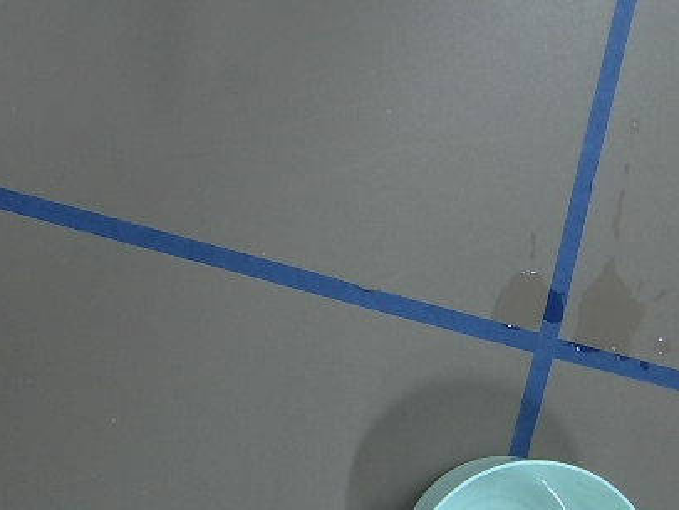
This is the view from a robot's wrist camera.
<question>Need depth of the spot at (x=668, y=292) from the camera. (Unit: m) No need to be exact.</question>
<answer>Roughly 0.41 metres.</answer>
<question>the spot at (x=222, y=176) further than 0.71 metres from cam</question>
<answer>No.</answer>
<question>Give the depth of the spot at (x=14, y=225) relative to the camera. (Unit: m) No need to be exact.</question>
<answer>Roughly 0.36 metres.</answer>
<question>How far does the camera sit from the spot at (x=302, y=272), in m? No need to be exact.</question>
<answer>Roughly 0.38 metres.</answer>
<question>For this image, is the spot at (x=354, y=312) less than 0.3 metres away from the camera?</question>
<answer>No.</answer>
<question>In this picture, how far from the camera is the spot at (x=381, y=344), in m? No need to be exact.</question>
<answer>Roughly 0.39 metres.</answer>
